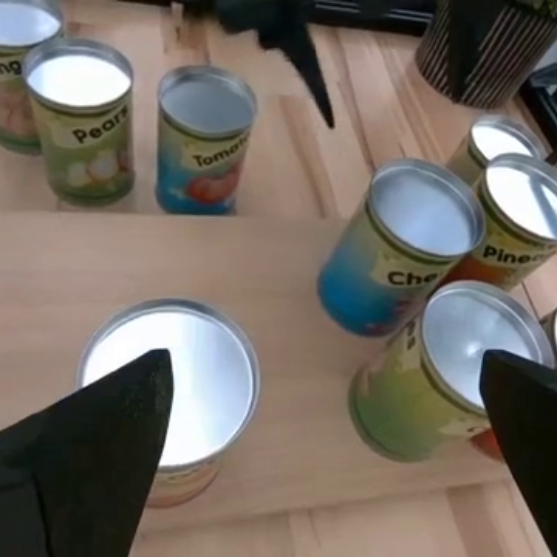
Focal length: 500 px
**Hey, is the lone can at [211, 384] within 2 inches of your fingertips right now?**
no

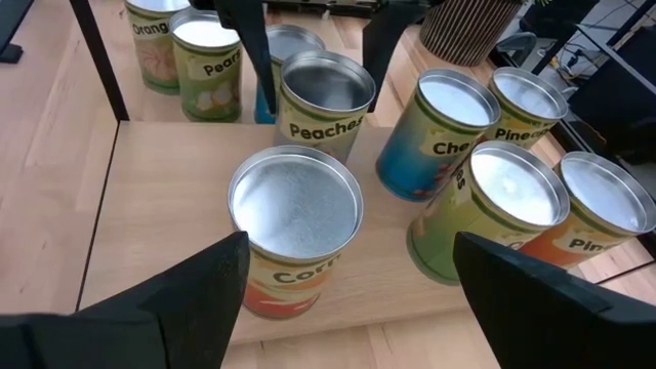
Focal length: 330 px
**Hey, is the Corn can at [295, 226] within 1 inch of your fingertips right now?**
no

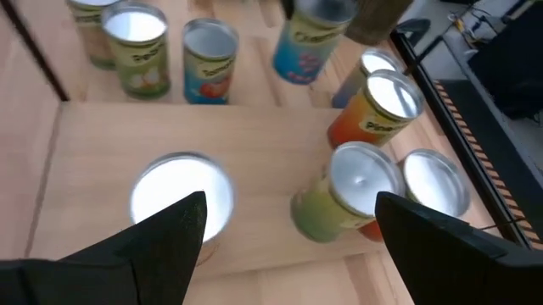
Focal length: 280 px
**Hey, is the white-topped can at [165, 185] within 10 inches of your fingertips right now?**
yes

